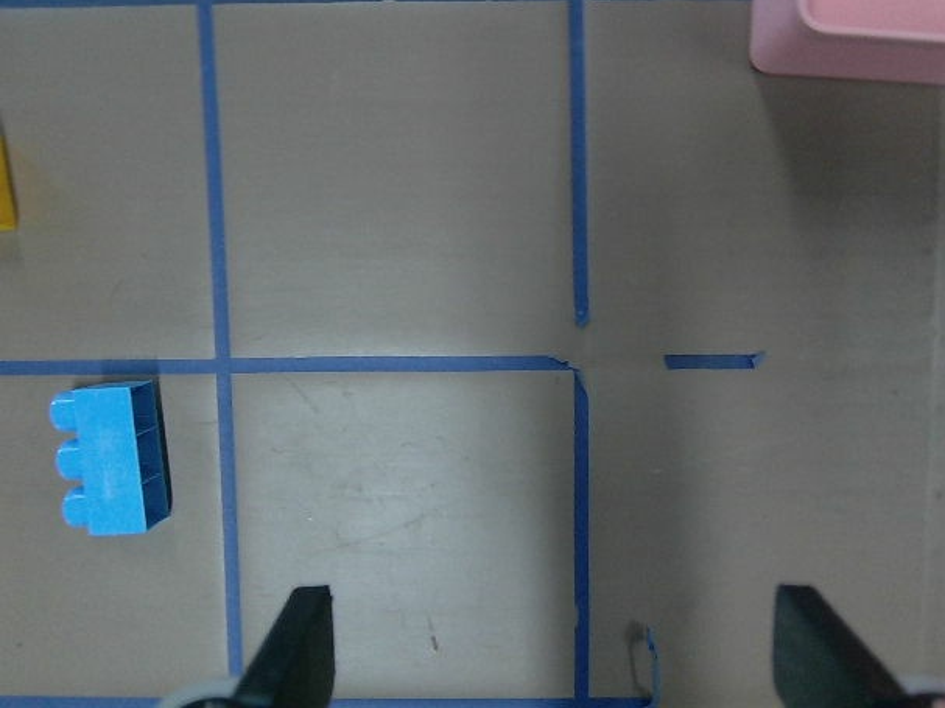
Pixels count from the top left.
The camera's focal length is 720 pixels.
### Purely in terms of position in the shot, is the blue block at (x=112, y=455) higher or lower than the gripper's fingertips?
higher

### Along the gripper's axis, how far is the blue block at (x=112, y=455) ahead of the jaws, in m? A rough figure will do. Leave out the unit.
0.29

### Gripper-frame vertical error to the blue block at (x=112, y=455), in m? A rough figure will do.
down by 0.05

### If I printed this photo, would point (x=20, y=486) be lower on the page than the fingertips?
no

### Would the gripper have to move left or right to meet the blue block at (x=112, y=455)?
left

